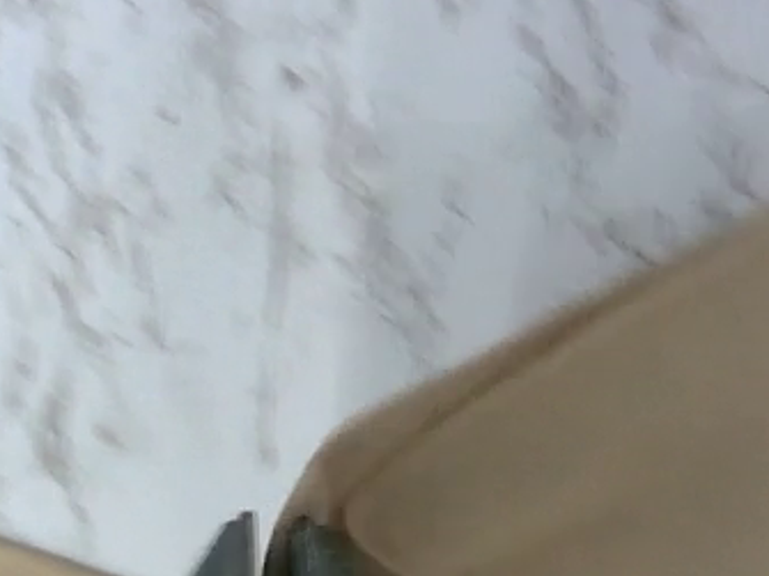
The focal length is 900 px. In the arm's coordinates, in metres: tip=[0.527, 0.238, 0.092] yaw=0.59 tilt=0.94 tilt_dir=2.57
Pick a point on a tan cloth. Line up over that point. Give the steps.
Tan cloth: at (733, 483)
Spot straight below the gripper: (415, 499)
Gap right in the image ≈ 0.066 m
Gap up in the image ≈ 0.005 m
Image right, in the arm's axes = (cos(yaw), sin(yaw)) = (cos(0.59), sin(0.59)) = (0.831, 0.556)
Image up, in the arm's axes = (-sin(yaw), cos(yaw)) = (-0.556, 0.831)
Move = gap right · image right + gap up · image up = 0.066 · (0.831, 0.556) + 0.005 · (-0.556, 0.831) = (0.052, 0.041) m
New position = tip + move = (0.527, 0.238) + (0.052, 0.041) = (0.579, 0.279) m
Distance to move = √(0.052² + 0.041²) = 0.066 m
Lined up to begin with (within 0.02 m)? 0.066 ≥ 0.02, so no
